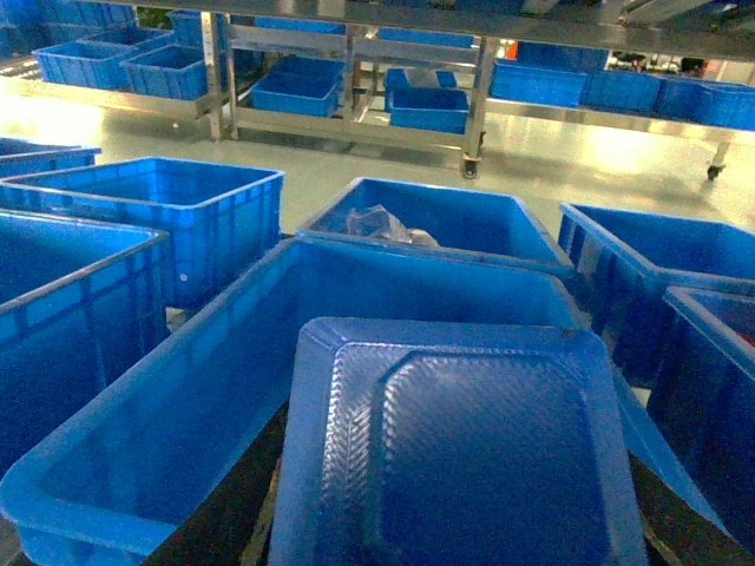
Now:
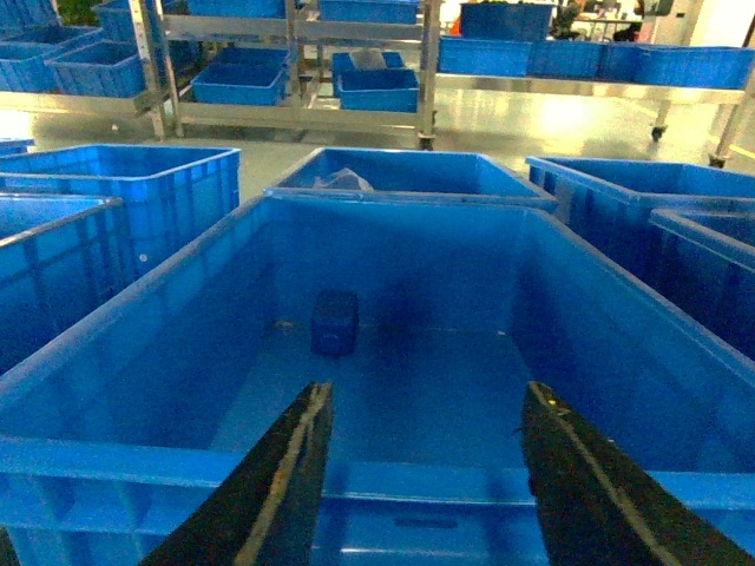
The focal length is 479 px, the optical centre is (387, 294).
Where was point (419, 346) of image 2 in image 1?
hidden
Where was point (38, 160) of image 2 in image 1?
[103, 172]
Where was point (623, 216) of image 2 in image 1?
[640, 287]
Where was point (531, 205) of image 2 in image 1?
[547, 271]
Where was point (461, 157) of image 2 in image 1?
[496, 198]
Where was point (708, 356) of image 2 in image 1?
[661, 479]
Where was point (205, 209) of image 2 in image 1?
[245, 231]
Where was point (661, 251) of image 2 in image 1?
[671, 331]
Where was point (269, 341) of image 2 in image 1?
[287, 373]
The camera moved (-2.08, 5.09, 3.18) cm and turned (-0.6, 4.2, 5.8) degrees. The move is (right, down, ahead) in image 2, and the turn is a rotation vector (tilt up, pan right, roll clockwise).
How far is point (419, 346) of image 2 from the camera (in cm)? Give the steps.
Same point in image 1: hidden, so can't triangulate
Estimated depth ≈ 53.5 cm
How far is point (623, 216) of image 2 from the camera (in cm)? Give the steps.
Same point in image 1: (640, 287)
Lens distortion: small
Without the rotation = (640, 287) rotated by (0.6, -4.2, -5.8) degrees = (595, 259)
Disparity in y = 259 - 216 = 43 px
Pixels from centre = 259 - 294 = -35 px
Depth = (focal length × move down - pixels from centre × move ahead) / disparity = (479 × 5.09 - (-35) × 3.18) / 43 = (2438.11 - (-111.3)) / 43 = 2549.41 / 43 = 59.3 cm
